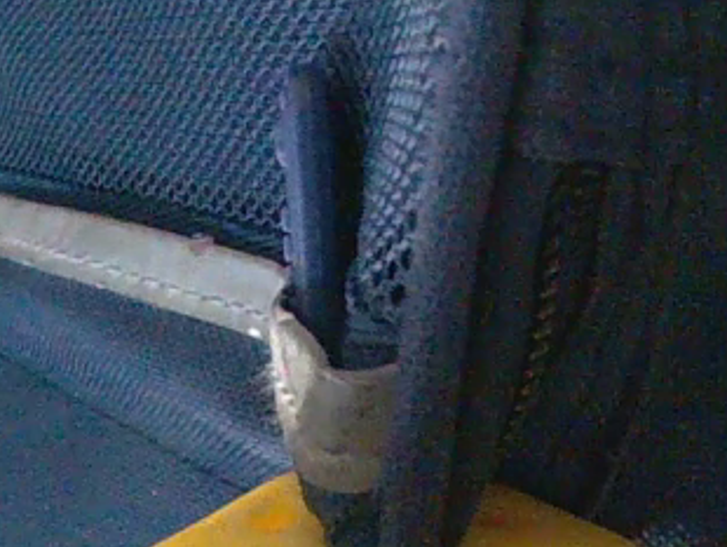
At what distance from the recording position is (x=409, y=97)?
7.1 cm

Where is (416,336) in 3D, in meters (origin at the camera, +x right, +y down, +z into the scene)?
(0.004, 0.005, 0.070)

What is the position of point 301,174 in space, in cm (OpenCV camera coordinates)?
(-0.6, -0.9, 8.3)

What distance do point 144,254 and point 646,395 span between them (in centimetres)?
6.3

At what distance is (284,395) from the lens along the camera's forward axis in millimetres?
80

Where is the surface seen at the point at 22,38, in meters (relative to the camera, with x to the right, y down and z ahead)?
(-0.051, -0.035, 0.134)

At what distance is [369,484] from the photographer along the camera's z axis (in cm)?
7.8

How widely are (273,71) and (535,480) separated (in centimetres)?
4.9

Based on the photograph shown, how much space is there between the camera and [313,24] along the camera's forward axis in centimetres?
8.9

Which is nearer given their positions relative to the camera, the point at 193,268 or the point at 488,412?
the point at 488,412

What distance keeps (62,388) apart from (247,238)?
0.05m

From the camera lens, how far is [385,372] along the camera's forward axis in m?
0.07

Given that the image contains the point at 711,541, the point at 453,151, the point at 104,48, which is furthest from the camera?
the point at 104,48

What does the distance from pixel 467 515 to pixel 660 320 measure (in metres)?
0.03

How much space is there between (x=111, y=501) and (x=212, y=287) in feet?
0.12

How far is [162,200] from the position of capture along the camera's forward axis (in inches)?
4.49

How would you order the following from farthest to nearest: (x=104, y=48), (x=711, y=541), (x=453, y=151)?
(x=104, y=48) > (x=711, y=541) > (x=453, y=151)

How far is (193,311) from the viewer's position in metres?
0.11

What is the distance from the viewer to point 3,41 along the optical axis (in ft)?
0.45

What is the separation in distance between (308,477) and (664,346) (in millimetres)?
36

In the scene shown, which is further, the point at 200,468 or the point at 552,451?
the point at 200,468

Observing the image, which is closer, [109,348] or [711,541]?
[711,541]

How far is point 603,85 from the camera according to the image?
6.9cm
